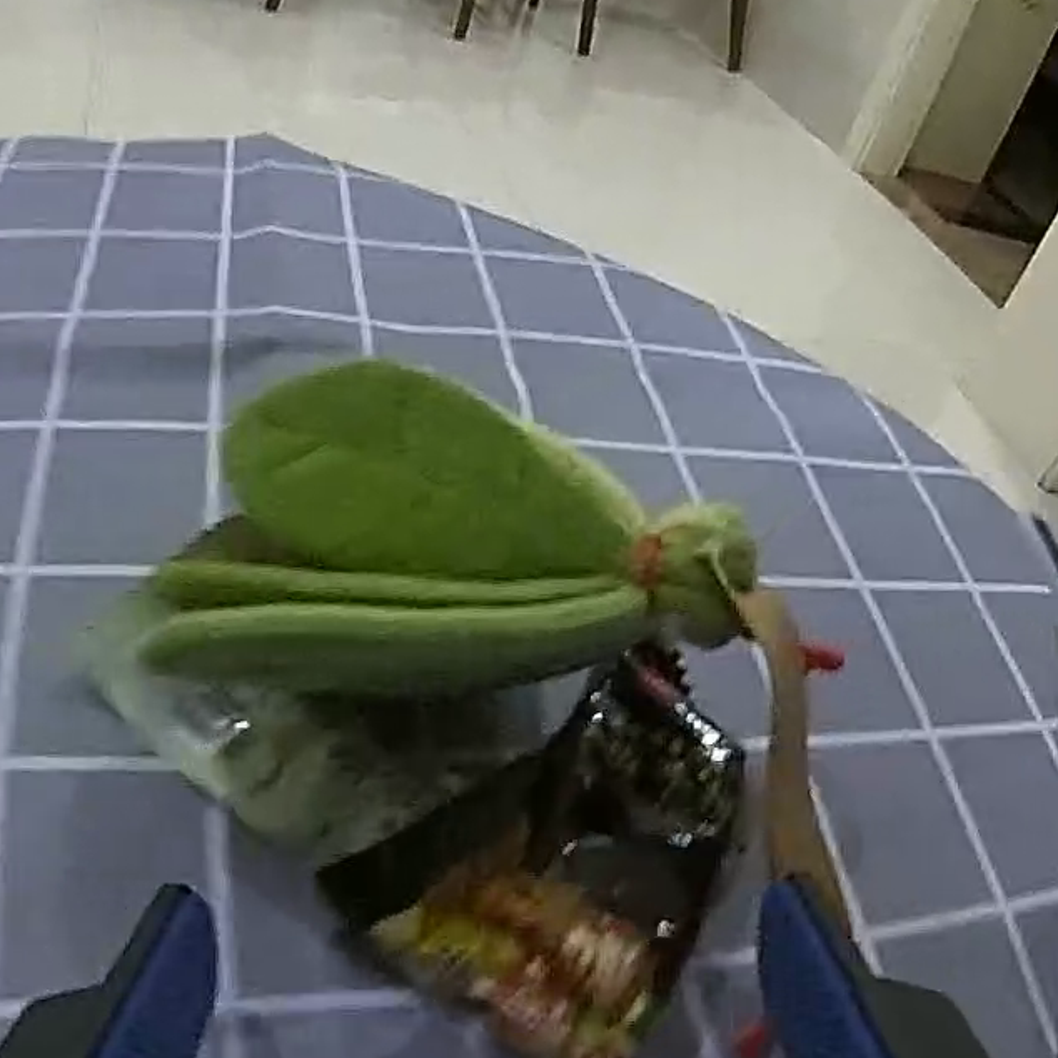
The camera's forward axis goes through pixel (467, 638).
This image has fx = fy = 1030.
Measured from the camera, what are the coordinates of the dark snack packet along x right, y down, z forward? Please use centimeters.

(0.7, 3.3, 12.5)

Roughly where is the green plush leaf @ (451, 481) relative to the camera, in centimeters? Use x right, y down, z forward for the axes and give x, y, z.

(-0.5, -2.1, 13.6)

